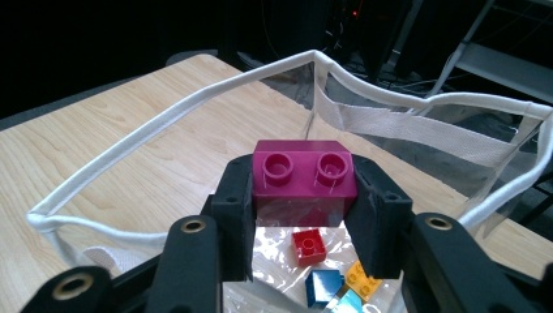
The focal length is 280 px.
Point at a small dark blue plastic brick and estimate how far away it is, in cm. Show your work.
Location: (325, 279)
Edge pixels: (307, 289), (338, 289)
Span in the image = 338 − 307 = 31 px
Physical span ≈ 3.1 cm
Distance = focal length × physical span ÷ span in the image = 280 × 3.1 ÷ 31 = 28.0 cm
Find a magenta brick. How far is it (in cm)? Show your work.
Location: (304, 191)
Edge pixels: (253, 183), (355, 183)
Span in the image = 355 − 253 = 102 px
Physical span ≈ 3.2 cm
Distance = focal length × physical span ÷ span in the image = 280 × 3.2 ÷ 102 = 8.8 cm
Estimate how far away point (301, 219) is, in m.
0.09
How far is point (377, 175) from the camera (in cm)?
8.7
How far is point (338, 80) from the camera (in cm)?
20.5
